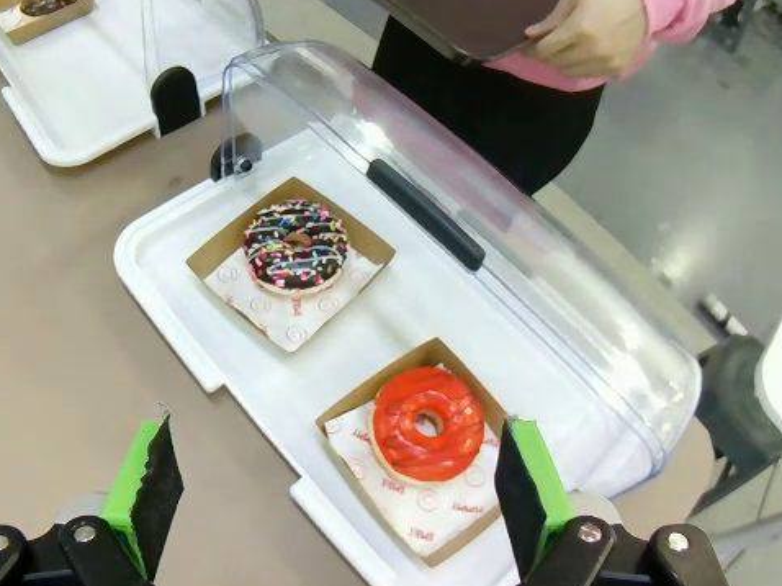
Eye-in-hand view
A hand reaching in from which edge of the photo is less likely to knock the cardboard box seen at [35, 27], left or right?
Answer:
right
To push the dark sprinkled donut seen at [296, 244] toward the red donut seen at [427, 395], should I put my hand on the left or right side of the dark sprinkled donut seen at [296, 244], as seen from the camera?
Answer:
left
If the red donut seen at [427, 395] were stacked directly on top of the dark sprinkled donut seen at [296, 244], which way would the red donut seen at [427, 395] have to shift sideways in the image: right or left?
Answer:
left
